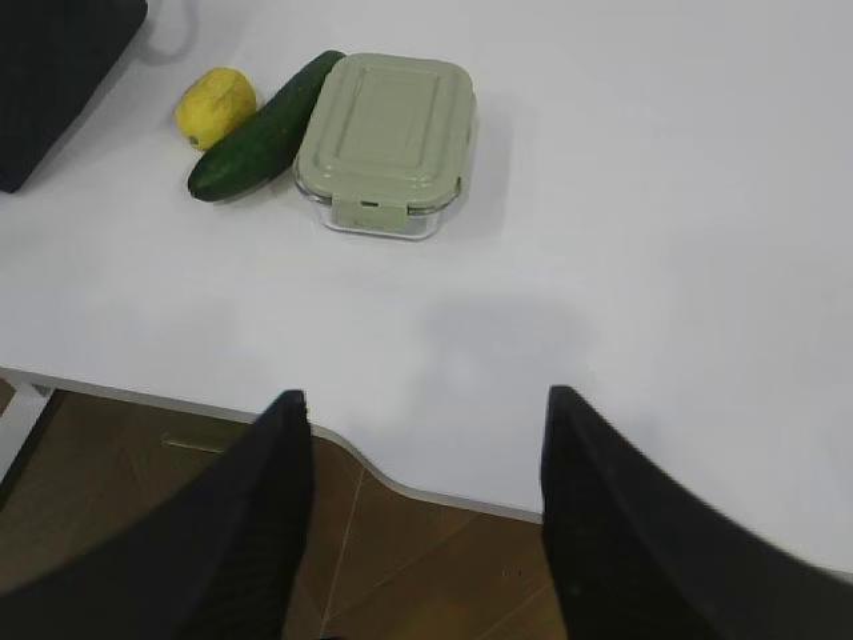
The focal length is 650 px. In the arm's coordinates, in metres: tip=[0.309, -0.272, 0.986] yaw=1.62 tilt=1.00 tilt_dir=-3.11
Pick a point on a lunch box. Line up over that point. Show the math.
Lunch box: at (387, 139)
Spot straight below the gripper: (402, 608)
Error right in the picture: about -0.012 m
Error up in the picture: about 0.263 m
Picture right, in the arm's axes = (cos(yaw), sin(yaw)) = (cos(1.62), sin(1.62)) = (-0.049, 0.999)
Picture up, in the arm's axes = (-sin(yaw), cos(yaw)) = (-0.999, -0.049)
Move = error right * picture right + error up * picture up = -0.012 * (-0.049, 0.999) + 0.263 * (-0.999, -0.049) = (-0.262, -0.025) m
Goal = tip + move = (0.309, -0.272) + (-0.262, -0.025) = (0.047, -0.297) m
Length of the move = sqrt((-0.262)^2 + (-0.025)^2) = 0.263 m
Lined up already (within 0.02 m)? 0.263 >= 0.02, so no
